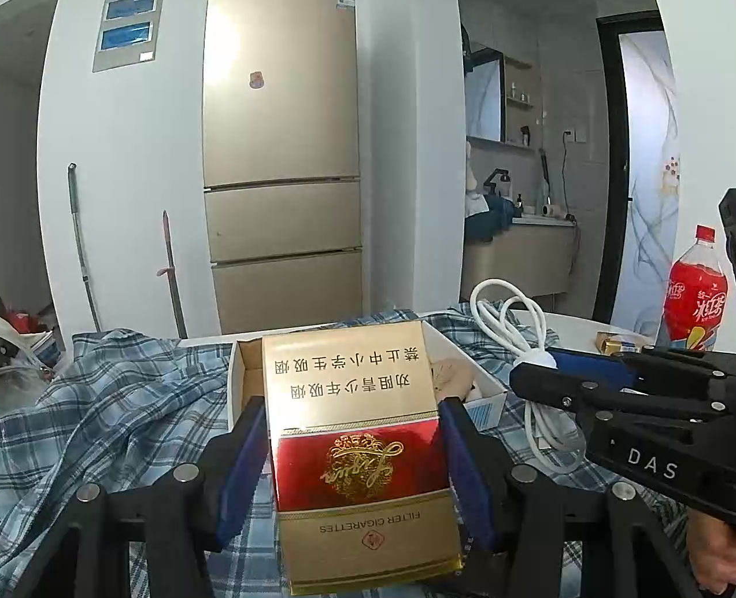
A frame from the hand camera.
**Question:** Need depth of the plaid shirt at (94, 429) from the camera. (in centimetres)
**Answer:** 24.0 centimetres.

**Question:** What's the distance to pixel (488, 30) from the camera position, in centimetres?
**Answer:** 162.8 centimetres.

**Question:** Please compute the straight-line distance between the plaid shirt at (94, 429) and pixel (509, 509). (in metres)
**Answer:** 0.342 metres.

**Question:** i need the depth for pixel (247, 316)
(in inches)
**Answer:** 46.0 inches.

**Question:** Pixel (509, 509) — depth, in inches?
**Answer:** 2.5 inches.

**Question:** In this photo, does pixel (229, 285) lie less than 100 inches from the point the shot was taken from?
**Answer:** Yes.

